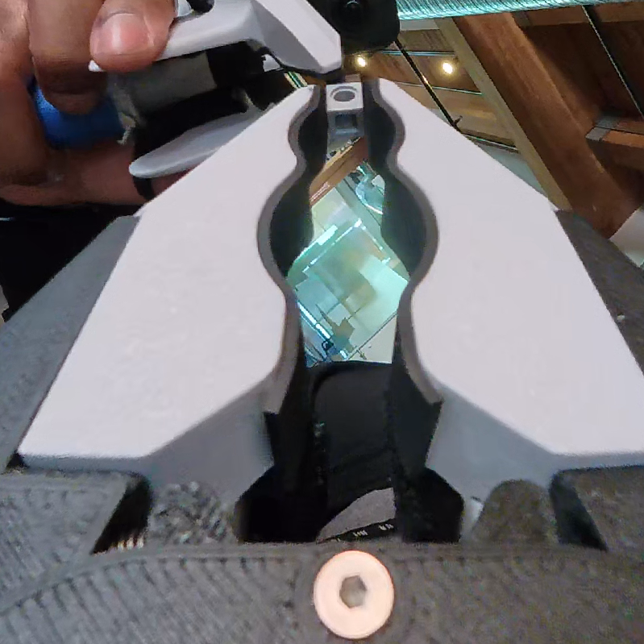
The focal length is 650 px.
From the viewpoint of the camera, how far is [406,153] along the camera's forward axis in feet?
0.341

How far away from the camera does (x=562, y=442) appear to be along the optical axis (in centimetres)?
6.9

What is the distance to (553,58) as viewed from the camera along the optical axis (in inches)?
160.99

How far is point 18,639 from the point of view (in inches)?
2.24

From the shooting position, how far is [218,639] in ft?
0.184

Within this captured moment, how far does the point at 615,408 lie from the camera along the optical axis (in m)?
0.071
